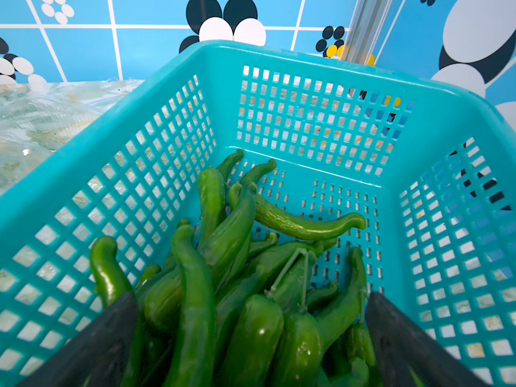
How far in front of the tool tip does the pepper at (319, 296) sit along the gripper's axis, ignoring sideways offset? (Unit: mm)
48 mm.

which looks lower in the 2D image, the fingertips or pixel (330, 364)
Pixel (330, 364).

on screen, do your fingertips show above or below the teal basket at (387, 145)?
Below.

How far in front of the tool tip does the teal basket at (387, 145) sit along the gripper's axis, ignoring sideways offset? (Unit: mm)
166 mm.

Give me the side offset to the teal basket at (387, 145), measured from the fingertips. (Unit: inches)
Right: 6 in.

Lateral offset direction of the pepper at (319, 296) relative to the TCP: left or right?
Right.

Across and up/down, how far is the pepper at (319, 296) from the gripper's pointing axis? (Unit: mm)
Right: 52 mm and down: 56 mm.

